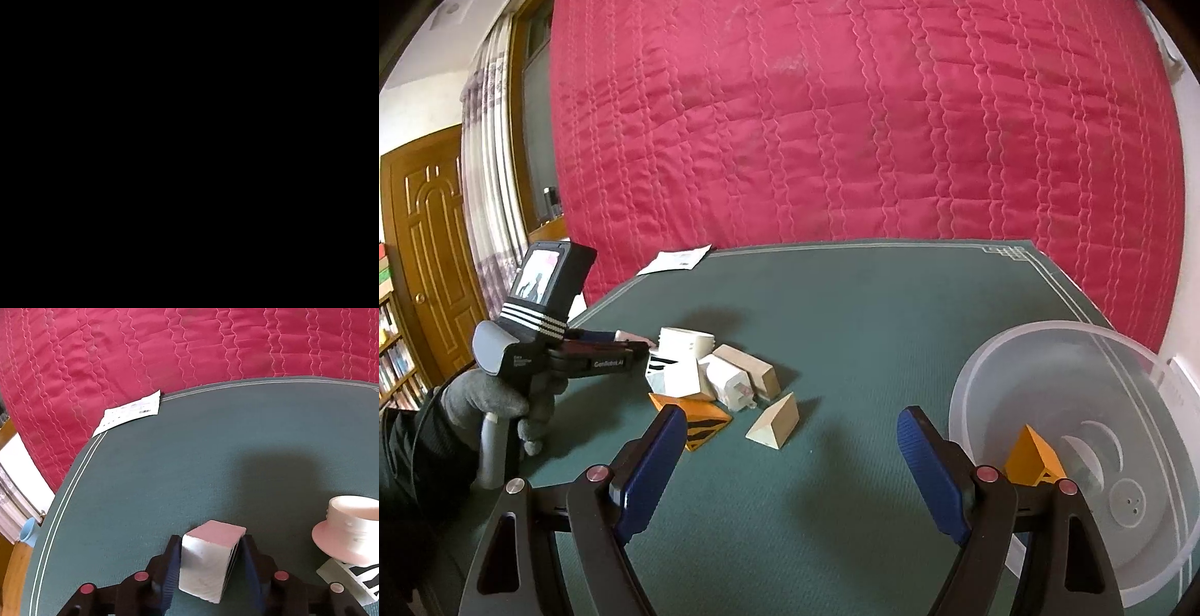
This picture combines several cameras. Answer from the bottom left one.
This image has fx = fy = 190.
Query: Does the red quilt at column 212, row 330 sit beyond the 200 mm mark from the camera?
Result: yes
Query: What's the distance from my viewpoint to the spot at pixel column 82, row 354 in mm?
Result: 357 mm, roughly.
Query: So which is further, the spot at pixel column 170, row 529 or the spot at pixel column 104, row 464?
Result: The spot at pixel column 104, row 464 is more distant.
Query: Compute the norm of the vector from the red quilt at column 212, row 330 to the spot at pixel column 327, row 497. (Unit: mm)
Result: 377 mm
